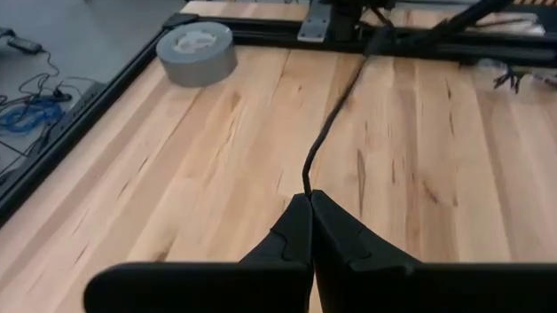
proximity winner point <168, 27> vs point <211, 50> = Point <211, 50>
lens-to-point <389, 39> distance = 513 mm
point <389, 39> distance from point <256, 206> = 388 mm
